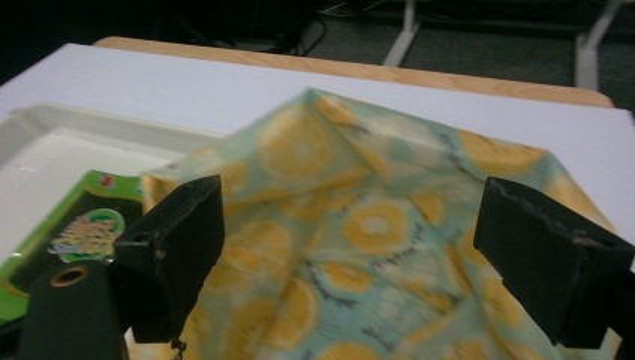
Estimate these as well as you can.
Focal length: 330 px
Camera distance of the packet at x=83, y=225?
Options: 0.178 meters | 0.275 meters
0.275 meters
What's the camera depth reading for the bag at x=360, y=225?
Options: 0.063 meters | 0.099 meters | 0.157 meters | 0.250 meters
0.250 meters
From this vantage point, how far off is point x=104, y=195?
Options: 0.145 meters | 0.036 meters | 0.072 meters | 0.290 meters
0.290 meters
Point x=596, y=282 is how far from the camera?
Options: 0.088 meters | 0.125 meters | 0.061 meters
0.061 meters
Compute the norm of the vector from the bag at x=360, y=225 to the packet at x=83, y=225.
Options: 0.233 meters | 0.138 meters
0.233 meters
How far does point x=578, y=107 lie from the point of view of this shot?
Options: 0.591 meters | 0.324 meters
0.324 meters
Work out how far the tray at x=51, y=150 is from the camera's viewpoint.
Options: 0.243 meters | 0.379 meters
0.379 meters
